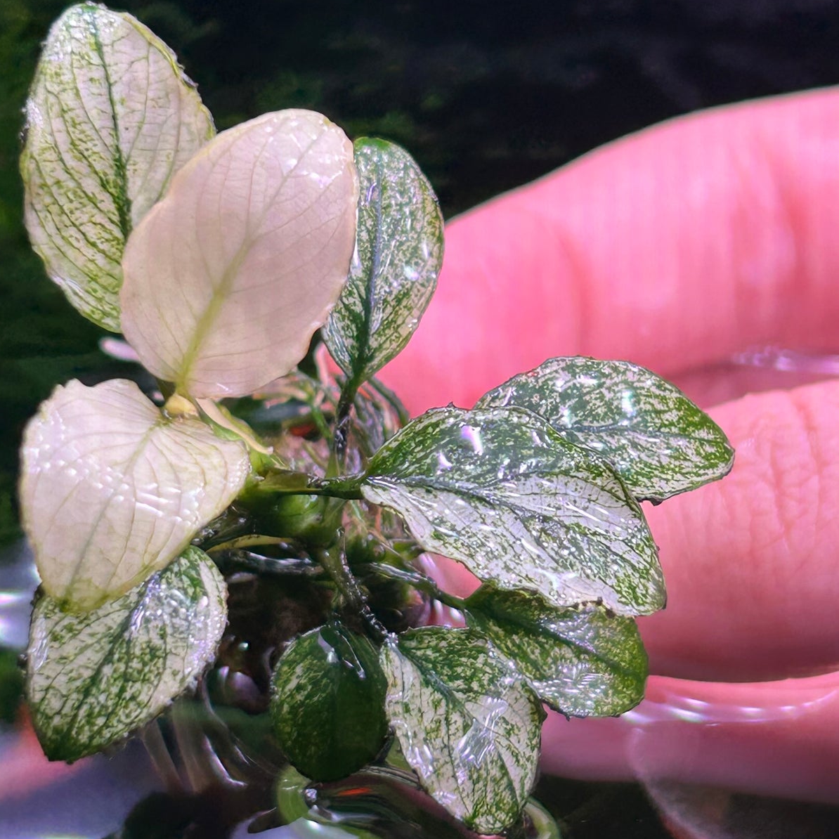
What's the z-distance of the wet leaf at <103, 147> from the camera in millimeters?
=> Approximately 75 millimeters.
